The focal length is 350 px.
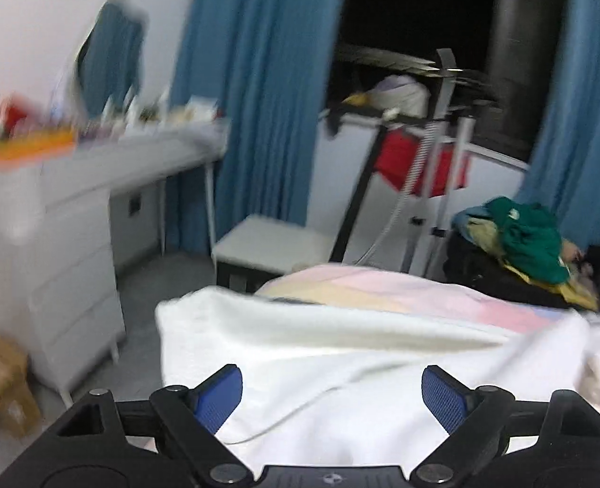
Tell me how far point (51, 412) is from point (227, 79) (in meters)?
1.909

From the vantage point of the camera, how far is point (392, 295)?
54.3 cm

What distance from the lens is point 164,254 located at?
6.850ft

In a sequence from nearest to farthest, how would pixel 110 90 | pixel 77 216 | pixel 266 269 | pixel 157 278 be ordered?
pixel 77 216
pixel 266 269
pixel 110 90
pixel 157 278

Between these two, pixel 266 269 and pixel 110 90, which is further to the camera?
pixel 110 90

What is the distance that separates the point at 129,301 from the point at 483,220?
69.73 inches

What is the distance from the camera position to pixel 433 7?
169.2 centimetres

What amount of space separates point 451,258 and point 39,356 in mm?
1760

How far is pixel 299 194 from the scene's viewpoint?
201.9 cm

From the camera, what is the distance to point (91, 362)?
3.693 feet

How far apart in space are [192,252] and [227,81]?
1080 millimetres

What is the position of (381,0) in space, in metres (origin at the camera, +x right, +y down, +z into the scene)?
(0.459, -1.528, 1.784)

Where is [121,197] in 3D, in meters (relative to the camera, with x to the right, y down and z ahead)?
(-0.979, -0.273, 1.771)

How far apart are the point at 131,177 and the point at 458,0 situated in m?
2.010

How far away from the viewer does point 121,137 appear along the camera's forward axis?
43.00 inches

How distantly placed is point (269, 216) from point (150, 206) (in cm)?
74.3

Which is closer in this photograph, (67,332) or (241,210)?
(67,332)

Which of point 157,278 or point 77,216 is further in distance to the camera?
point 157,278

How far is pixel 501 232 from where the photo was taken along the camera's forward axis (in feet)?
4.482

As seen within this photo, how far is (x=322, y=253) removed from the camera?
136.5cm

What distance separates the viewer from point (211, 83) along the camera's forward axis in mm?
1954

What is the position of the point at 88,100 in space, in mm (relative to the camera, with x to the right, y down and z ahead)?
(-1032, -717, 1400)

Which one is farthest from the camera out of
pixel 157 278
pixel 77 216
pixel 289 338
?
pixel 157 278
